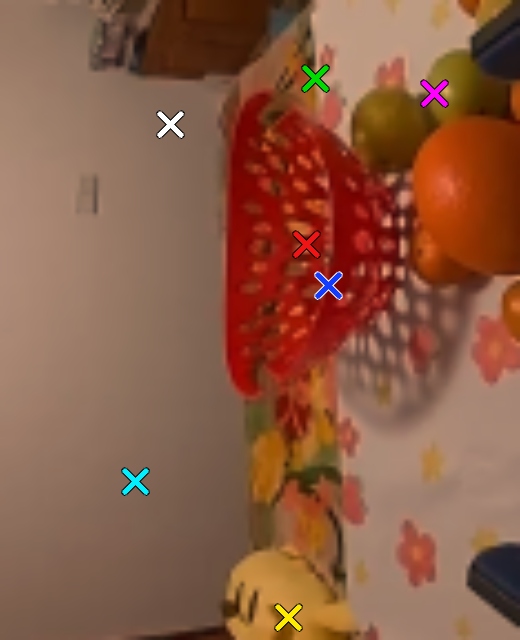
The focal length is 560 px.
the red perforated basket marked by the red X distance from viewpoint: 544 mm.
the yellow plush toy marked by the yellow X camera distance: 950 mm.
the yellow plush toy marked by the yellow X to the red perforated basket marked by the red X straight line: 754 mm.
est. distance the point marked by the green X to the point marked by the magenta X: 959 mm.
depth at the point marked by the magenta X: 302 mm.
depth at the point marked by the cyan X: 2137 mm.
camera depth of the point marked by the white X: 2364 mm.
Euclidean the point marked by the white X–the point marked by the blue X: 2231 mm.
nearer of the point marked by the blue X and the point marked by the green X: The point marked by the blue X.
